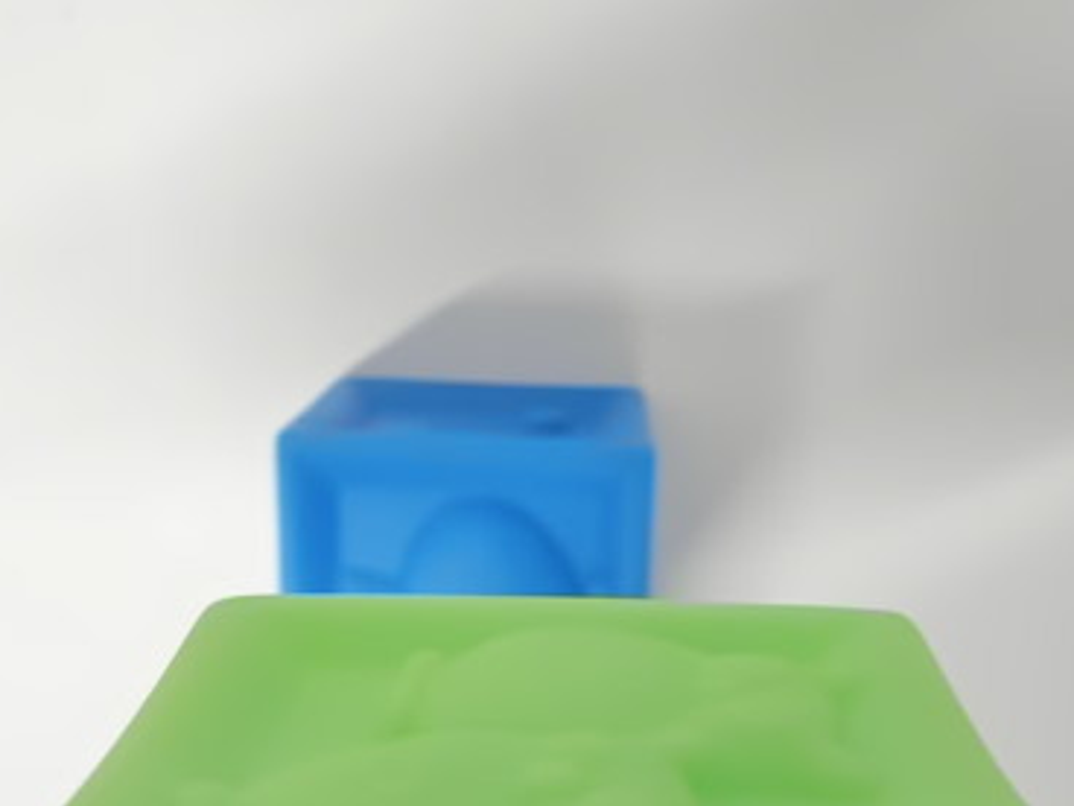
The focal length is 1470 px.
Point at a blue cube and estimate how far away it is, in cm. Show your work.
Pixel: (415, 483)
Endpoints: (281, 484), (651, 488)
Apparent size = sqrt((651 - 281)**2 + (488 - 484)**2) = 370 px
True size ~ 5.3 cm
Depth = focal length * true size / apparent size = 1470 * 5.3 / 370 = 21.1 cm
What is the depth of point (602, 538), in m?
0.216
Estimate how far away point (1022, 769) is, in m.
0.280
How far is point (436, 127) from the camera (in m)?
0.247
